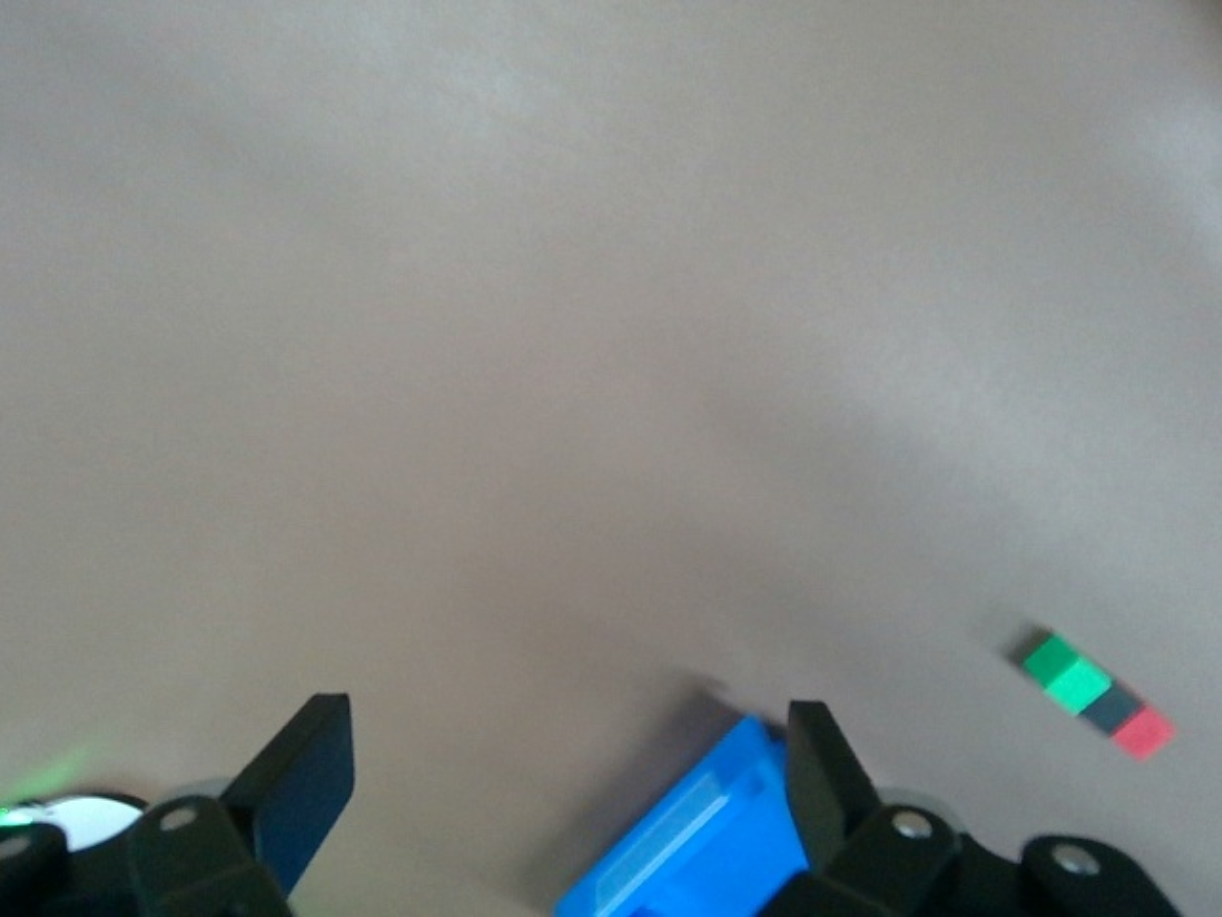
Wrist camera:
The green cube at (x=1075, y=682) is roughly 1.4 inches across.
